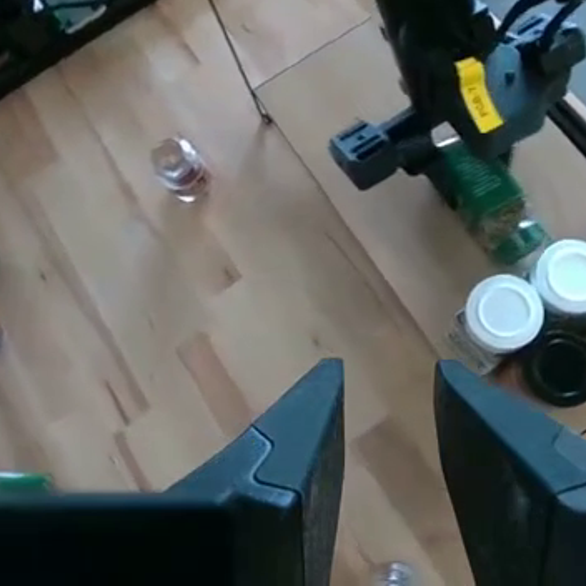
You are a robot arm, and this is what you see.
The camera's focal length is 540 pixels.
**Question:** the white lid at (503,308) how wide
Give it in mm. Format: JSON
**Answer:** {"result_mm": 45}

